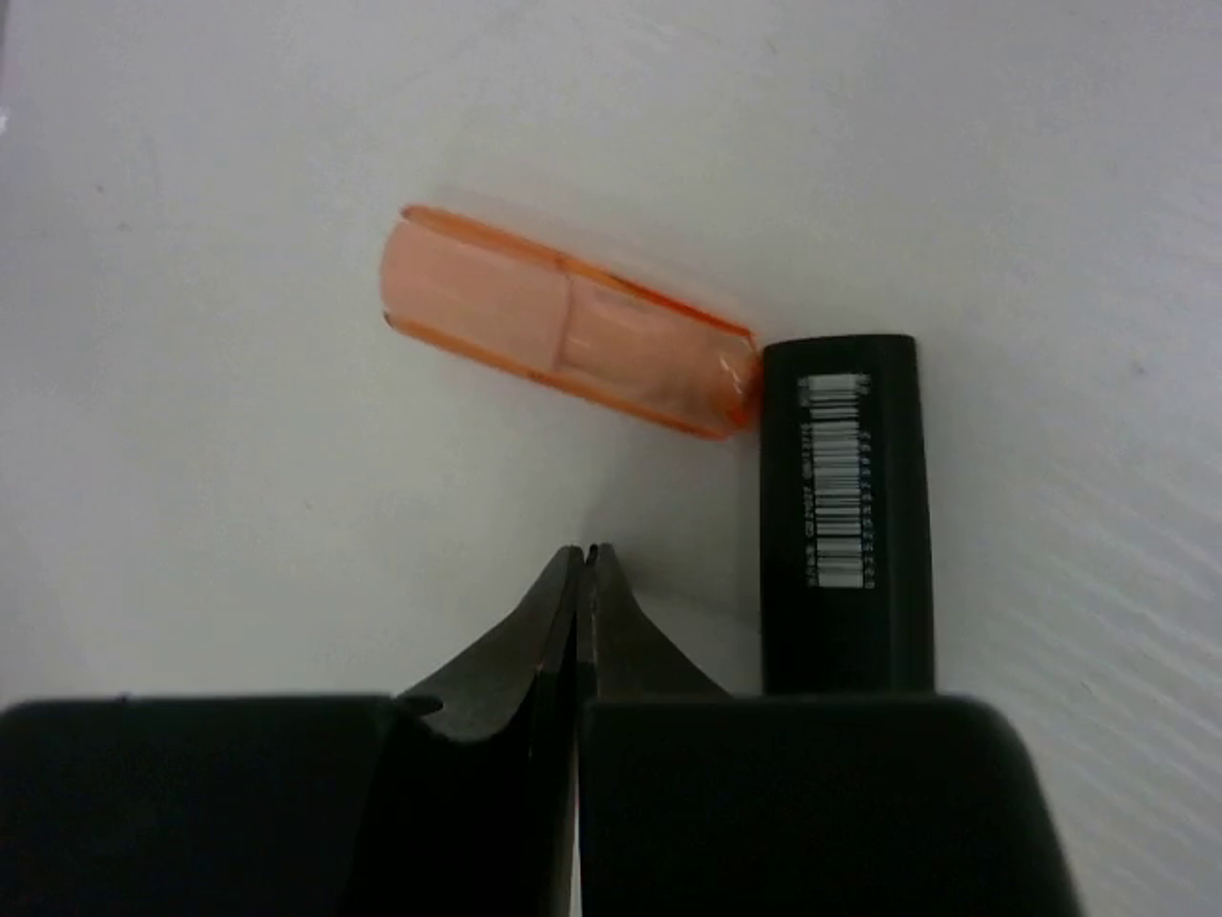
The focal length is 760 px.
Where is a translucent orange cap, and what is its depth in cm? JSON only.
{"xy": [478, 291], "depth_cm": 14.4}
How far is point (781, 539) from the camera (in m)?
0.12
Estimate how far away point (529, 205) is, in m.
0.15
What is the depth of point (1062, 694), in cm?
11.2
